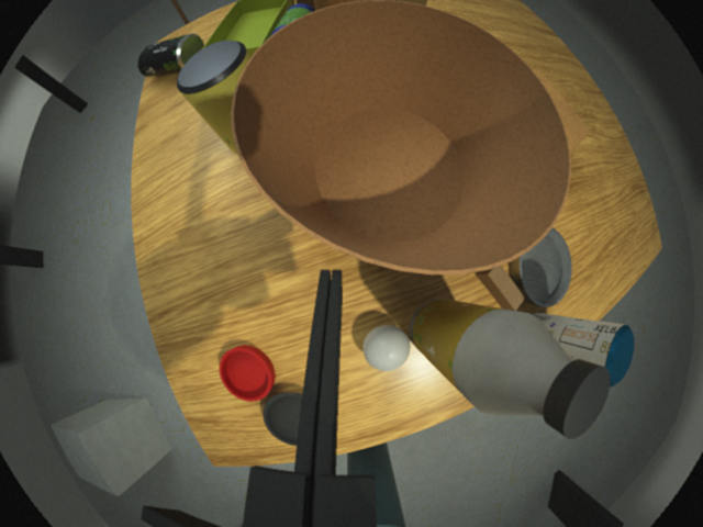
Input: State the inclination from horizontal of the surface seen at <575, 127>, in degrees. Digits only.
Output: 0
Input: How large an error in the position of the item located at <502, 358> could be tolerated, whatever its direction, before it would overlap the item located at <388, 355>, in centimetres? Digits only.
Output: 0.6
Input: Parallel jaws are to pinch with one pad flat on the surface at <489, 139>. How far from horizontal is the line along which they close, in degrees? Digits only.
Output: 18
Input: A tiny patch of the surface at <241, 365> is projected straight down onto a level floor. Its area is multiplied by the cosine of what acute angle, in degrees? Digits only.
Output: 0
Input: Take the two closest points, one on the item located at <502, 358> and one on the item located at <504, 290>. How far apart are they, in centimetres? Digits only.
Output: 3.8
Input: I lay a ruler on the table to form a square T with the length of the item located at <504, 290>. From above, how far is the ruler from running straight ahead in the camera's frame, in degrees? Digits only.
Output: 47
